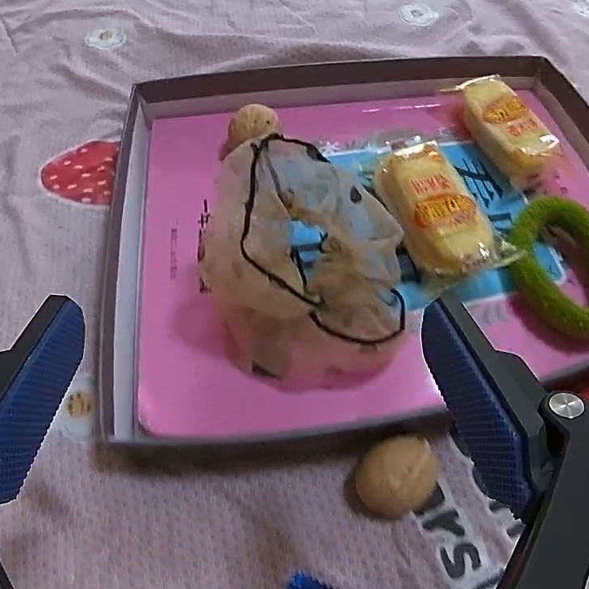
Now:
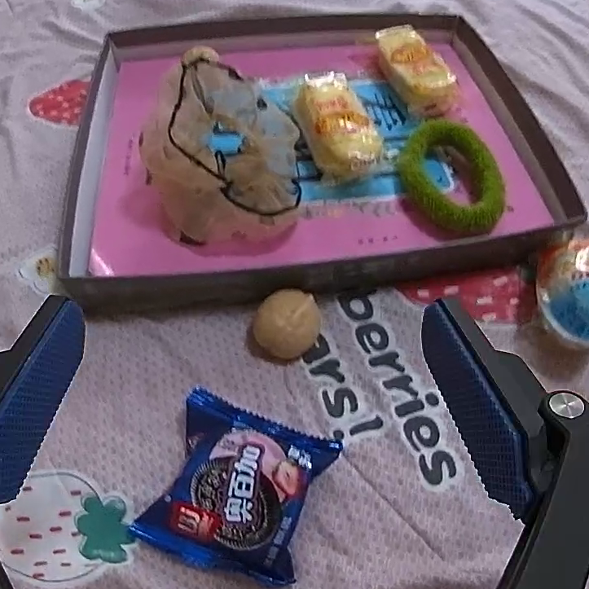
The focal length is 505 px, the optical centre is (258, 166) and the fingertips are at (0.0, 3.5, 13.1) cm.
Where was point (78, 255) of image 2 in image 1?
[123, 396]
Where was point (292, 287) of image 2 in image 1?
[403, 433]
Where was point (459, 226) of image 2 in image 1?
[585, 334]
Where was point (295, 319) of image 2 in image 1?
[413, 478]
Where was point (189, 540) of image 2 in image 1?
out of view
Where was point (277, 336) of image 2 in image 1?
[390, 498]
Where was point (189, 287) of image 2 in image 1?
[272, 440]
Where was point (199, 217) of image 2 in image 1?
[279, 346]
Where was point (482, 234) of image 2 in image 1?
out of view
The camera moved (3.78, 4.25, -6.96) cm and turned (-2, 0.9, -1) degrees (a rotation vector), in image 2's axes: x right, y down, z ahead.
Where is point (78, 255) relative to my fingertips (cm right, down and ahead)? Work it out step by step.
Same point in image 1: (123, 396)
Lens distortion: too large to triangulate
Depth: about 26.9 cm
Right of the camera: about -10.1 cm
Down from the camera: about 5.0 cm
From the fingertips = (right, down, depth) - fingertips = (-10.1, 5.0, 26.9) - (0.0, 3.5, 13.1) = (-10.1, 1.5, 13.8) cm
Between the fingers? no
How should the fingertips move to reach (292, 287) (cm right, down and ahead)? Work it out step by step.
Same point in image 1: (403, 433)
Lens distortion: too large to triangulate
Depth: about 26.0 cm
Right of the camera: about 1.8 cm
Down from the camera: about 6.4 cm
From the fingertips = (right, down, depth) - fingertips = (1.8, 6.4, 26.0) - (0.0, 3.5, 13.1) = (1.8, 2.9, 12.9) cm
Between the fingers? no
